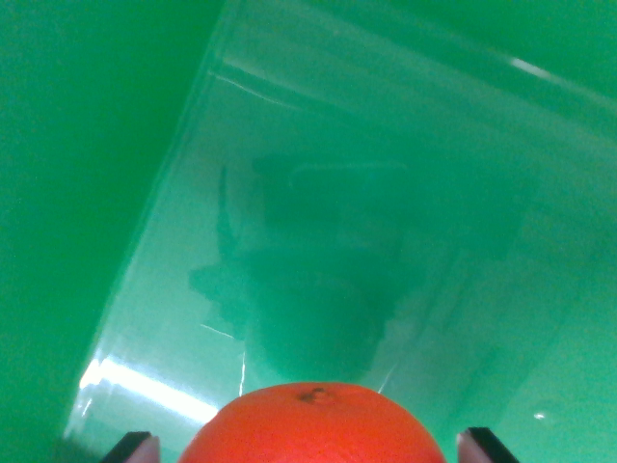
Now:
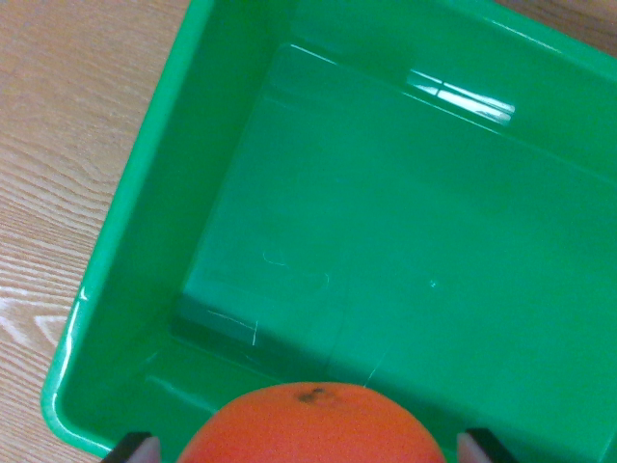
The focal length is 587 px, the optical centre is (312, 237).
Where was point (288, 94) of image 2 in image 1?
[262, 57]
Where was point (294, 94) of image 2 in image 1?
[273, 57]
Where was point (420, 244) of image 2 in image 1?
[514, 342]
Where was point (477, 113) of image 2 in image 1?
out of view
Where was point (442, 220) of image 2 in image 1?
[556, 297]
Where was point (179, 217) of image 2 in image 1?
[11, 322]
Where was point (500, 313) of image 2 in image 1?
out of view
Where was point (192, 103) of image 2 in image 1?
out of view
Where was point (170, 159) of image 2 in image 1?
out of view
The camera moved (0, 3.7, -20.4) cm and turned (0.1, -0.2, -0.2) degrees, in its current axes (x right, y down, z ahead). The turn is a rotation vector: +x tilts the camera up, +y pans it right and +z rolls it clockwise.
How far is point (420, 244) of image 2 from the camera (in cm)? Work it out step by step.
Same point in image 1: (514, 342)
Lens distortion: small
Without the rotation = (514, 342) rotated by (-0.1, 0.2, 0.2) degrees = (516, 344)
Disparity in y = 344 − 244 = 100 px
Pixels from centre = 344 − 237 = 107 px
Depth = (focal length × move down − pixels from centre × move ahead) ÷ disparity = (587 × 3.7 − 107 × (-20.4)) ÷ 100 = (2171.9 − (-2182.8)) ÷ 100 = 4354.7 ÷ 100 = 43.5 cm
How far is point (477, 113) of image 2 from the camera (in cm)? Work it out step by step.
Same point in image 1: out of view, so can't triangulate
Estimated depth ≈ 41.7 cm
